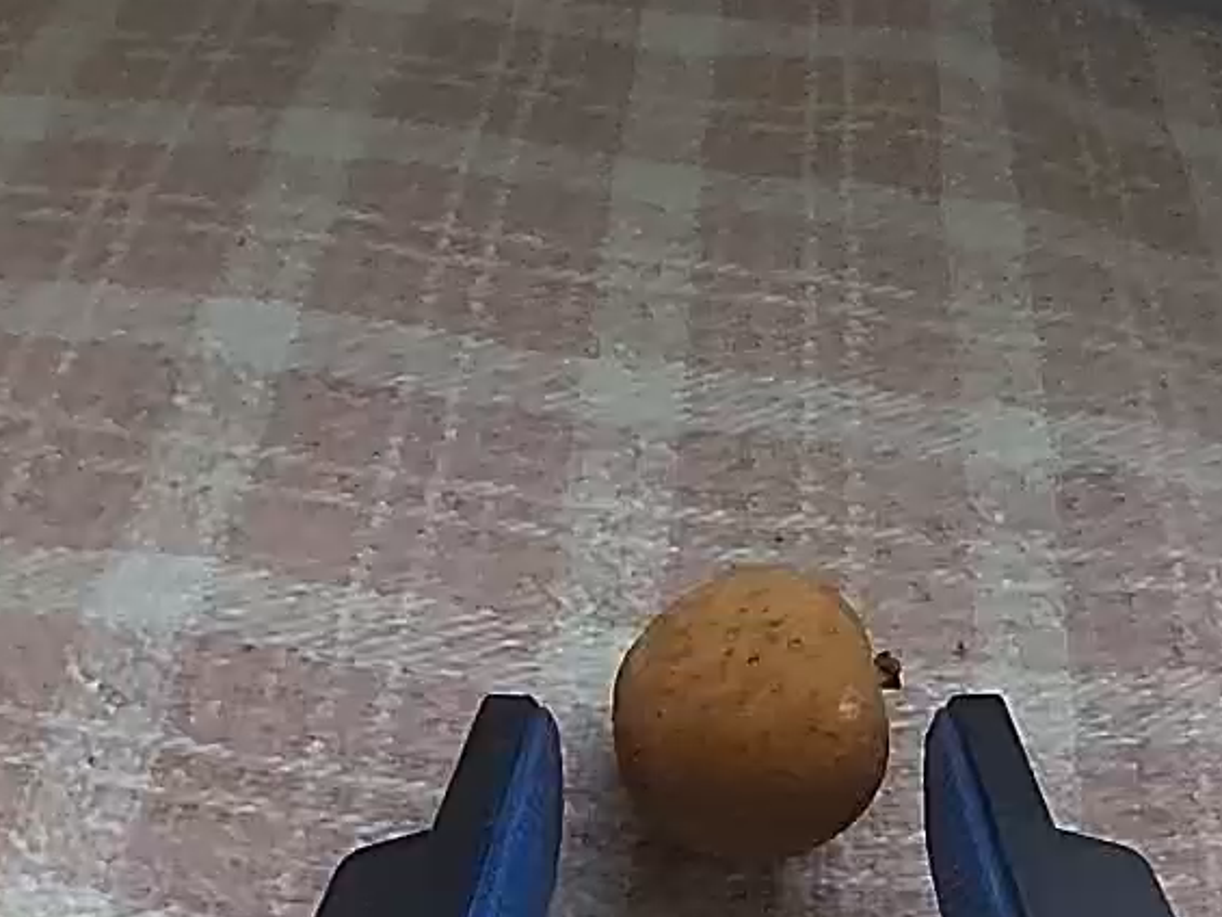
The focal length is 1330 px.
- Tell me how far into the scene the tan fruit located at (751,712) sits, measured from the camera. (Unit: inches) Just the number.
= 4.5
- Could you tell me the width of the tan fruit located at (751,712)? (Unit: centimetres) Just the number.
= 2.6
